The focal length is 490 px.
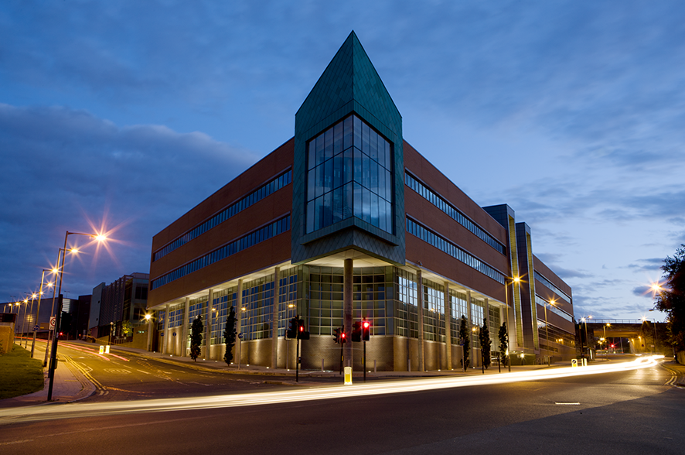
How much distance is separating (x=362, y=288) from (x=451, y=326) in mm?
17013

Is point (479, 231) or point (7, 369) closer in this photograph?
point (7, 369)

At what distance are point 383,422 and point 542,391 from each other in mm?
11505

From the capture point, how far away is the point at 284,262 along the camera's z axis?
1917 inches

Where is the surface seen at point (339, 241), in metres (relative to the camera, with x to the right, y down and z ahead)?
(-0.23, 1.17, 41.91)

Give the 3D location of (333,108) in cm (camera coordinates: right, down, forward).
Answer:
(-84, -1124, 4603)

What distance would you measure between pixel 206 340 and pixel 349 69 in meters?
37.6

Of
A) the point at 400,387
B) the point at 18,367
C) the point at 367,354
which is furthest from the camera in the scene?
the point at 367,354

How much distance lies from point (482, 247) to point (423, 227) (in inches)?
839

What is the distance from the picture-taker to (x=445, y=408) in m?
14.5

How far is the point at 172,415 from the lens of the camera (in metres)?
13.6

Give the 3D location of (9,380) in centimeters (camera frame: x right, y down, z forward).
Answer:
(-1876, 861, 2739)

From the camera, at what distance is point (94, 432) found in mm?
10648

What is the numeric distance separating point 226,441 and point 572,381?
25.8 metres

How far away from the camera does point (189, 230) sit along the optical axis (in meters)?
71.6

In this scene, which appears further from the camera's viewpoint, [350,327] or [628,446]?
[350,327]

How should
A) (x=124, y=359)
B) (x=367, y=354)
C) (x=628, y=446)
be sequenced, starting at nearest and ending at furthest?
1. (x=628, y=446)
2. (x=367, y=354)
3. (x=124, y=359)

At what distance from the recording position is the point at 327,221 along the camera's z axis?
43469 mm

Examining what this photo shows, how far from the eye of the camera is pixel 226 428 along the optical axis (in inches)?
426

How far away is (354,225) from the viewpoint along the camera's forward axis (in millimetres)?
40406

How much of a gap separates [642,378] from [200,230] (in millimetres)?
54319

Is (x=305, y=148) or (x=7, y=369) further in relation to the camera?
(x=305, y=148)

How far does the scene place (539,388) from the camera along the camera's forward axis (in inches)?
886
